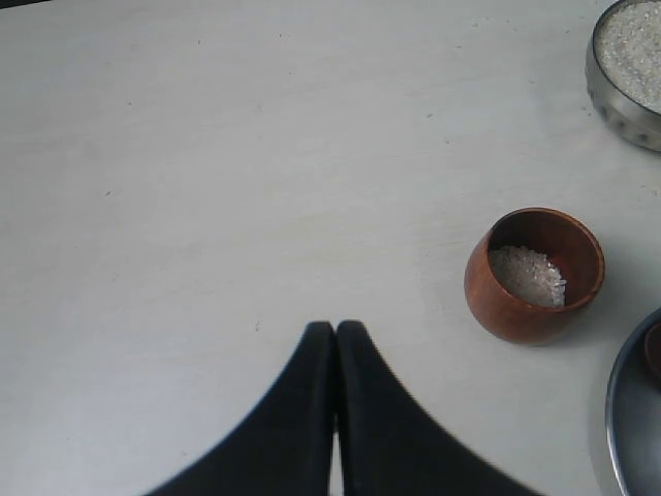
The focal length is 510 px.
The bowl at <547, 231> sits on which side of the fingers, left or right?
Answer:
The bowl at <547, 231> lies to the gripper's right.
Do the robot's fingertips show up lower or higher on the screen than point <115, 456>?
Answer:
In the photo, the robot's fingertips appear higher than point <115, 456>.
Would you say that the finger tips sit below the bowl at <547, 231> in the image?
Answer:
Yes.
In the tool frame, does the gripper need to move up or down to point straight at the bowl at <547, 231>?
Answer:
The gripper should go down.
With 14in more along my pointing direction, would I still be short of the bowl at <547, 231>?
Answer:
No.
